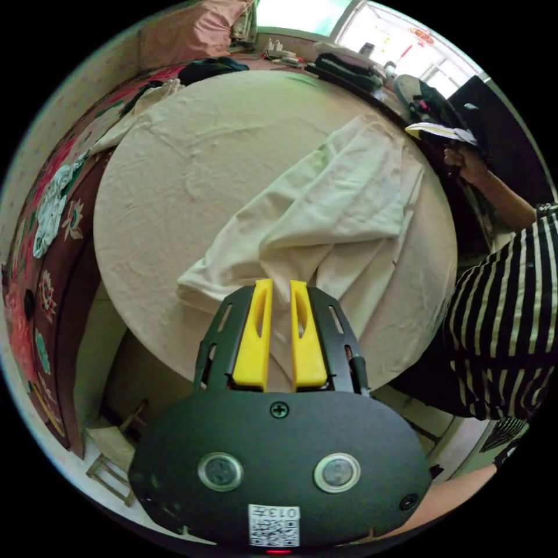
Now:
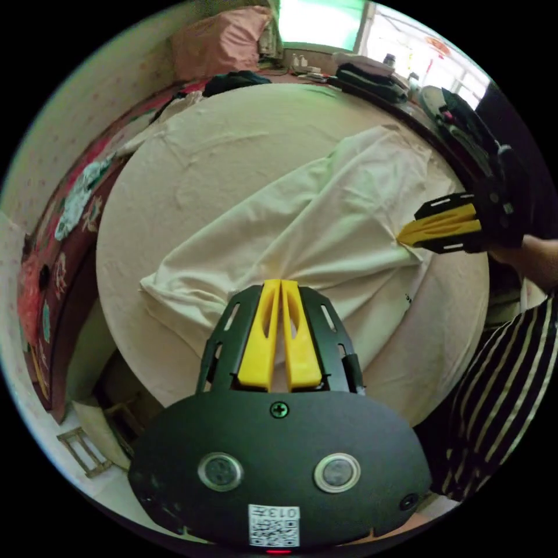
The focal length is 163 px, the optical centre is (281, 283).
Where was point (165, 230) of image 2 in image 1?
[184, 223]
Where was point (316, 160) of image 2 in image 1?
[312, 152]
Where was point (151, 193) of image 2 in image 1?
[153, 187]
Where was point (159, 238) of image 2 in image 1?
[178, 231]
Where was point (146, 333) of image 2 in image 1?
[184, 325]
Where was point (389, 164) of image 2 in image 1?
[371, 155]
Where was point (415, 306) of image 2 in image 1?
[398, 269]
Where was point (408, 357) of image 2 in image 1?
[398, 307]
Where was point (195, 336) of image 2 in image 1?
hidden
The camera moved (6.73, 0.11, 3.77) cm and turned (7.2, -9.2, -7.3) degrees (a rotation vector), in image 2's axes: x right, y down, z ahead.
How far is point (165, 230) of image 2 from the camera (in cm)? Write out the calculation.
In image 1: (184, 223)
Lens distortion: too large to triangulate
Depth ≈ 18.4 cm
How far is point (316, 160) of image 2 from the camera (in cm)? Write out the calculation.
In image 1: (312, 152)
Lens distortion: too large to triangulate
Depth ≈ 21.7 cm
